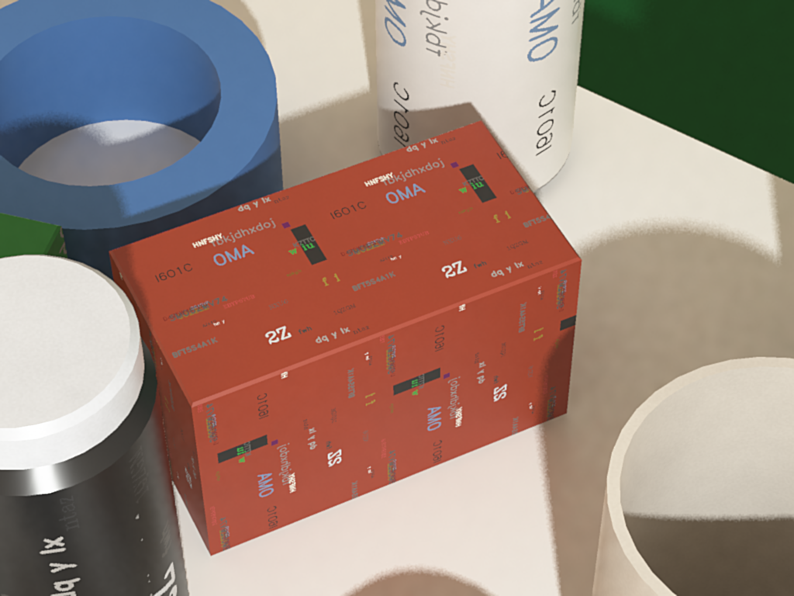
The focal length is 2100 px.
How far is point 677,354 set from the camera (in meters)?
0.66

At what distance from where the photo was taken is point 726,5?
45.51 inches

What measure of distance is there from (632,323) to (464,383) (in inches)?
3.29

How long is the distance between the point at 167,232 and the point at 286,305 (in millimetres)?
44

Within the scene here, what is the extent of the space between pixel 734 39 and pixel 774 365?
682 mm

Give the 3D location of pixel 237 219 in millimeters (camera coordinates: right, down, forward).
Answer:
(-45, -22, 596)

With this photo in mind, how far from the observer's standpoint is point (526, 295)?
587 mm

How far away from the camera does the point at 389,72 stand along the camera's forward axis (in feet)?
2.19

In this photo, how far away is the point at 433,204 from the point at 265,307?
60mm

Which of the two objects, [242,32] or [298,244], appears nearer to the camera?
[298,244]

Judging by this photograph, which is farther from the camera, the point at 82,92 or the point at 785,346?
the point at 82,92

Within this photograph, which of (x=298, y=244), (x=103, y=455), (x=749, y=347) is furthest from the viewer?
(x=749, y=347)

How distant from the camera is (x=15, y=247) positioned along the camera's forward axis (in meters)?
0.61

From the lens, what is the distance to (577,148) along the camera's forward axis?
71.5cm

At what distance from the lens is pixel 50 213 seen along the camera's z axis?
2.072ft

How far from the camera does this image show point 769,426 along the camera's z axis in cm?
53.1

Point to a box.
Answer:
(353, 330)

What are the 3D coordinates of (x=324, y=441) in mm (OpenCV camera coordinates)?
(-20, 41, 594)
